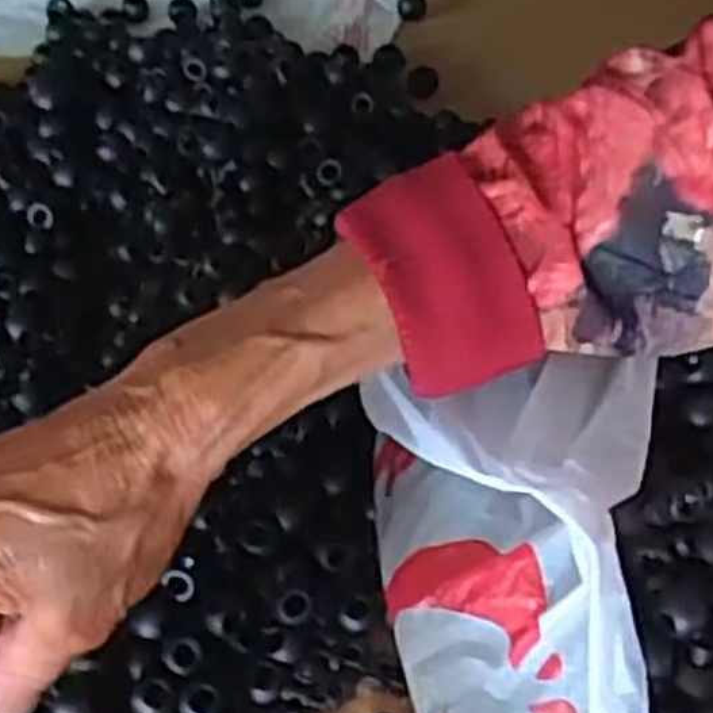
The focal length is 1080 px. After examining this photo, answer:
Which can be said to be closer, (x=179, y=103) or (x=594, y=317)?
(x=594, y=317)

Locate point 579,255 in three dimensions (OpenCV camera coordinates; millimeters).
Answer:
(62, -28, 317)

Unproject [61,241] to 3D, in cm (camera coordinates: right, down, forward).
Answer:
(-13.1, -5.1, 47.3)

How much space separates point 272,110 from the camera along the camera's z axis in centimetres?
51.5

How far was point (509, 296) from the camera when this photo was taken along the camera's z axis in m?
0.32

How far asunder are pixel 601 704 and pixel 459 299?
114 mm

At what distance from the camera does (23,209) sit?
478mm

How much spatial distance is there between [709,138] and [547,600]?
0.13 metres

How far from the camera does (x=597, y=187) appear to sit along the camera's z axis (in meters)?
0.32

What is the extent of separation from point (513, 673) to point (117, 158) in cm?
31.3

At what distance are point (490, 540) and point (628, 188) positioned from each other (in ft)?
0.36

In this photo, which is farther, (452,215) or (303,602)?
(303,602)

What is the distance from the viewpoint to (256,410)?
0.985 feet

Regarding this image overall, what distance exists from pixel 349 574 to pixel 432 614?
66 mm

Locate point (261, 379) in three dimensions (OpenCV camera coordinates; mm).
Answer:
(-26, 6, 299)

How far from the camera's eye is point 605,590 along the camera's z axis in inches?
10.88

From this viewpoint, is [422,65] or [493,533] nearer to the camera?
[493,533]

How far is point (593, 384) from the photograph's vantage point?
35.0 cm

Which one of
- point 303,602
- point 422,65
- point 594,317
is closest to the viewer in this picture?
point 594,317

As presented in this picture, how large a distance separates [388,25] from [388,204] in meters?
0.32

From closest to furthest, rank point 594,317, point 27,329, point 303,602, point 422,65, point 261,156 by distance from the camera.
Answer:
point 594,317
point 303,602
point 27,329
point 261,156
point 422,65

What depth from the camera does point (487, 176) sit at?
322 mm

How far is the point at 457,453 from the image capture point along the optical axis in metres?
0.32
